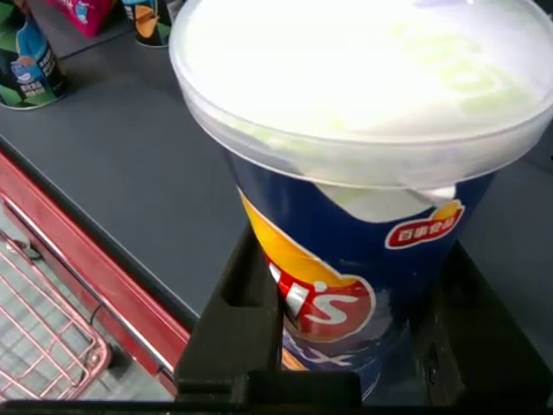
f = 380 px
Could you check if point (67,48) is closer to the camera than 700 millimeters? (yes/no) -> yes
Could you check if point (17,100) is closer to the camera than 290 millimeters? (yes/no) -> no
Could you check if point (126,268) is closer to the camera than 160 millimeters? (yes/no) -> no
Could you check if point (16,74) is closer to the camera than 200 millimeters? (yes/no) -> no
